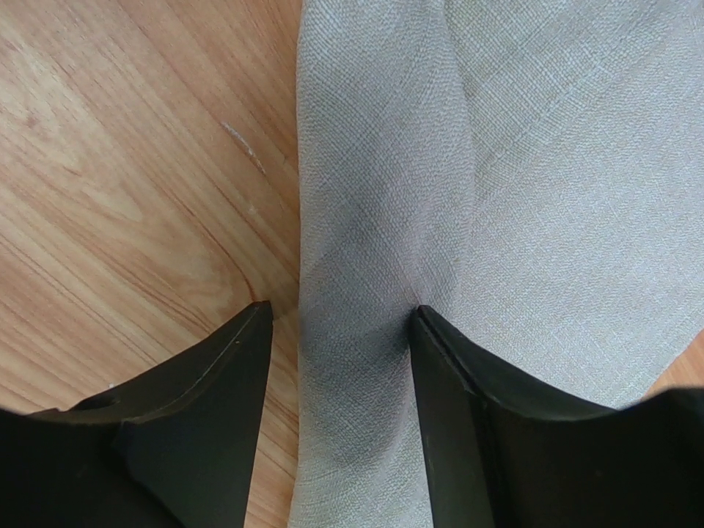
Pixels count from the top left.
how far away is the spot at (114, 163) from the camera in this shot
Depth: 12.7 cm.
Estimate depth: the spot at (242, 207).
Around 14.2 cm.
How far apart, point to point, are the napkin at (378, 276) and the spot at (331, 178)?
Estimated: 3.4 cm.
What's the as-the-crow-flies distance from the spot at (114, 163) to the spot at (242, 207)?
Close to 3.7 cm.
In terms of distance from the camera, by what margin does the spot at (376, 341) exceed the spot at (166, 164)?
2.2 cm, approximately.
